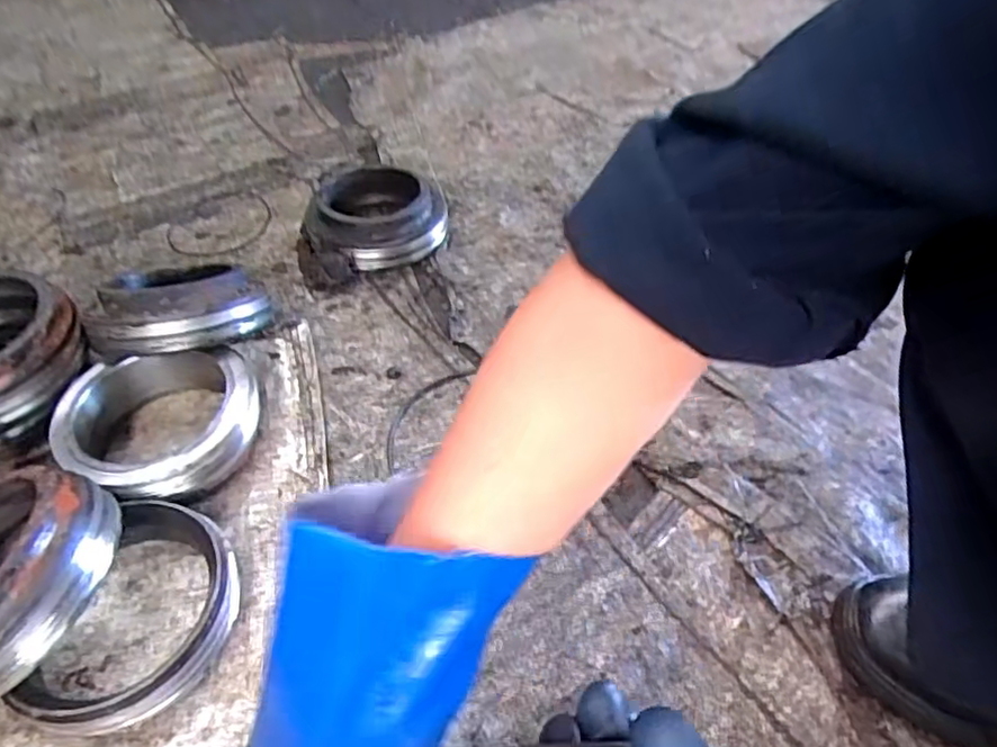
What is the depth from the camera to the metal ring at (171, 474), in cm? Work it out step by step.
Edge pixels: (49, 423), (260, 423)
Real size parallel to the image plane ≈ 17.4 cm
Size in pixels = 260 - 49 = 211 px
Focal length ≈ 700 px
Distance = focal length * real size / size in pixels = 700 * 17.4 / 211 = 57.7 cm
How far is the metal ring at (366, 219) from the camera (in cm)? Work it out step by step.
Edge pixels: (302, 220), (448, 220)
Real size parallel to the image plane ≈ 16.5 cm
Size in pixels = 448 - 302 = 146 px
Distance = focal length * real size / size in pixels = 700 * 16.5 / 146 = 79.1 cm
